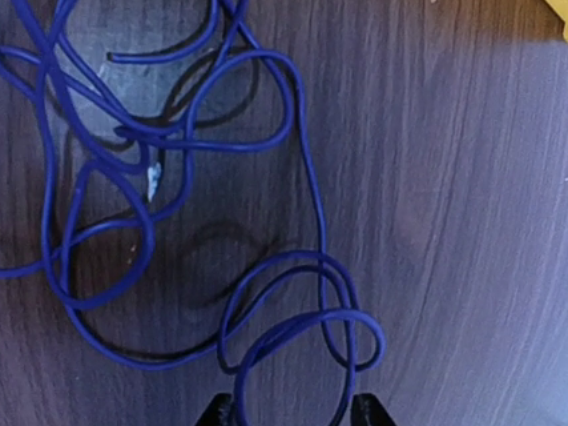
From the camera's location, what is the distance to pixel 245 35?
0.103 m

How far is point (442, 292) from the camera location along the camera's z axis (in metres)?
0.182

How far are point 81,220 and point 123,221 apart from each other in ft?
0.033

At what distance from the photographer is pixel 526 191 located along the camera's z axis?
0.197 meters

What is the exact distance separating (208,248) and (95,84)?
0.169 ft

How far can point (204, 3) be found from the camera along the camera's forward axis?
97 millimetres

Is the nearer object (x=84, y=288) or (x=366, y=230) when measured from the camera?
(x=84, y=288)

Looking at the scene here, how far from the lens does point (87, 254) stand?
0.336ft

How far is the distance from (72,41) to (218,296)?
0.253ft

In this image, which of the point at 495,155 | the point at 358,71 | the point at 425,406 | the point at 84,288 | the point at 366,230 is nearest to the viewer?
the point at 84,288

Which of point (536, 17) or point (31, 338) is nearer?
point (31, 338)

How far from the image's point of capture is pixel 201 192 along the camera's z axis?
11.3 centimetres

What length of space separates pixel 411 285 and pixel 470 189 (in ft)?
0.147

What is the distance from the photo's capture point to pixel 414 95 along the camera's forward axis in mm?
139

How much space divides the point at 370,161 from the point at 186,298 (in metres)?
0.069

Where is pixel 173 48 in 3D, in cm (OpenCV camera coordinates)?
(-2.6, -3.8, 9.7)

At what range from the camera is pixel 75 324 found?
102mm

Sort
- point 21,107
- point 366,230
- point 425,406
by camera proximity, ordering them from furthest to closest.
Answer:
point 425,406 → point 366,230 → point 21,107

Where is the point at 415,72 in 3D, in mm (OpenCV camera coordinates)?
(43, -45, 137)

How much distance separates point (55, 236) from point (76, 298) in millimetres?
17

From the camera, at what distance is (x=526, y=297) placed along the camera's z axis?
0.772 feet

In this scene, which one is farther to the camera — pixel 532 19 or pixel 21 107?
pixel 532 19

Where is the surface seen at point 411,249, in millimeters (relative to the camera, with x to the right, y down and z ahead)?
(47, 14, 162)
